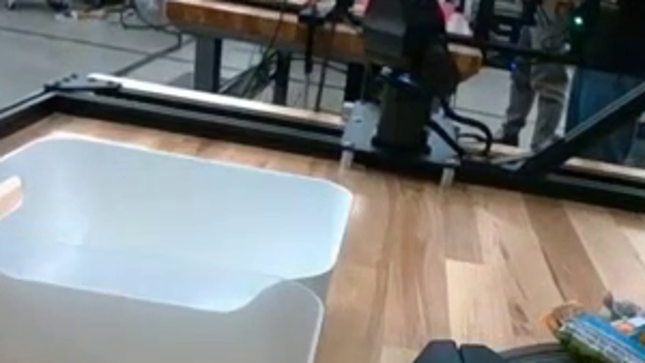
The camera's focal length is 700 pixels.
From the lens, point (403, 65) is about 0.69 meters away.
For the white bin at (142, 276) versus point (9, 284), the deeper object is the white bin at (142, 276).
Point (583, 297) has a depth from the camera of 0.50 meters.
Along the camera's viewing axis, point (506, 213) is 0.64 meters out.
The depth at point (194, 331) is 0.33 meters.
Point (403, 65) and the white bin at (142, 276) are 0.35 meters apart.
The camera sees point (435, 276) at a depth of 0.52 meters.
